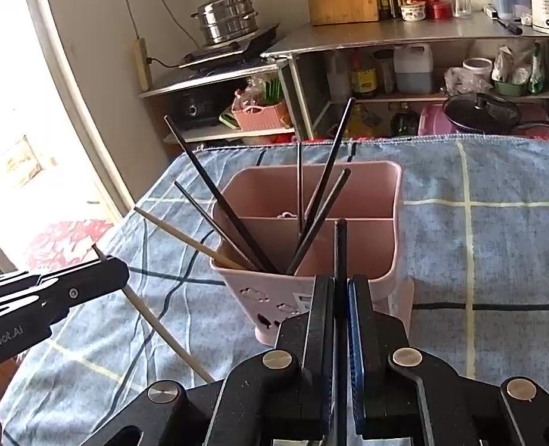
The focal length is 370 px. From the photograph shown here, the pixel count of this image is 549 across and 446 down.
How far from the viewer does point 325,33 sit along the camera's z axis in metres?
1.29

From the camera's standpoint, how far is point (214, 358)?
13.77 inches

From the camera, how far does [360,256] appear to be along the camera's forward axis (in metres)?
0.28

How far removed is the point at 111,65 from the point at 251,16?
0.64m

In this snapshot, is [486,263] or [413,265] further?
[413,265]

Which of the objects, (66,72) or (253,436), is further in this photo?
(66,72)

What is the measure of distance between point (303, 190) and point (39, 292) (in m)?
0.23

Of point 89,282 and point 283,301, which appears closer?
point 89,282

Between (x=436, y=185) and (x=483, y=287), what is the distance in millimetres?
178

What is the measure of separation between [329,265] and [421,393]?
0.23 m

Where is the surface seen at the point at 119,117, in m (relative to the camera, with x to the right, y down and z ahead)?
(-0.695, -0.440, 1.463)

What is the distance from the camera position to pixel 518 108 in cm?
106.1

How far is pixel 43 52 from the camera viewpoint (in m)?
1.14

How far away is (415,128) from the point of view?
149.0 cm

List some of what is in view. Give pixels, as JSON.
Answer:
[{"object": "smooth black chopstick", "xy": [340, 331]}]

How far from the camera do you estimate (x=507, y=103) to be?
3.511 feet

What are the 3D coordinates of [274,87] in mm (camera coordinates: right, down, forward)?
(-9, -519, 1353)

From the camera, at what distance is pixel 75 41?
1189 millimetres
